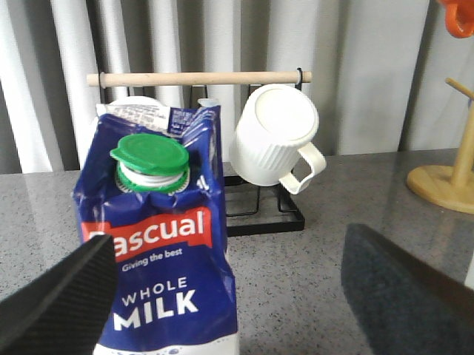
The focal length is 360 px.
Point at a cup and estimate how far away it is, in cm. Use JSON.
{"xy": [277, 126], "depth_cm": 35.2}
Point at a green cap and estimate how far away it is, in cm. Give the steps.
Pixel: (150, 154)
Edge pixels: (117, 147), (188, 161)
Size in pixels = √((188 - 117)² + (161 - 147)²) = 72 px
Actual size ≈ 2.9 cm
Depth = focal length · actual size / size in pixels = 360 · 2.9 / 72 = 14.5 cm
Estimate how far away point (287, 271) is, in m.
0.37
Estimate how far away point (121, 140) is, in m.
0.15
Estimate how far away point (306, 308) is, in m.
0.32
